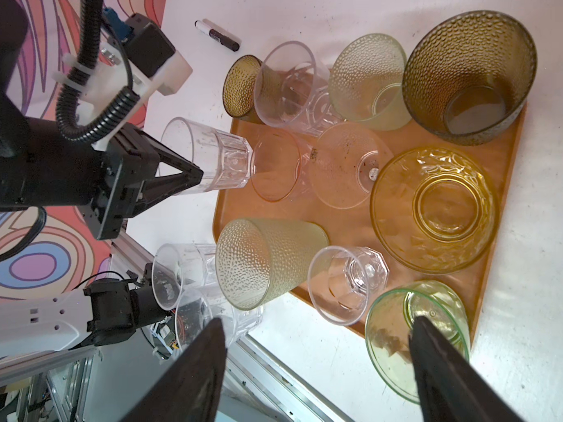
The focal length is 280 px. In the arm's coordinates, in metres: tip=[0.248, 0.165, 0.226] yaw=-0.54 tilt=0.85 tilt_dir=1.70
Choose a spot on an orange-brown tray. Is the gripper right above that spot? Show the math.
Orange-brown tray: pixel (347, 226)
Spot straight below the gripper: (437, 260)
Gap right in the picture ≈ -0.097 m
Gap up in the picture ≈ 0.031 m
Picture right, in the arm's axes = (cos(yaw), sin(yaw)) = (cos(-0.54), sin(-0.54)) = (0.858, -0.514)
Picture up, in the arm's axes = (-sin(yaw), cos(yaw)) = (0.514, 0.858)
Move = gap right × picture right + gap up × picture up = -0.097 × (0.858, -0.514) + 0.031 × (0.514, 0.858) = (-0.067, 0.076) m
Target = tip + move = (0.248, 0.165) + (-0.067, 0.076) = (0.181, 0.241) m
Length of the move = √((-0.067)² + 0.076²) = 0.101 m
Lined up (within 0.02 m)? 0.101 ≥ 0.02, so no
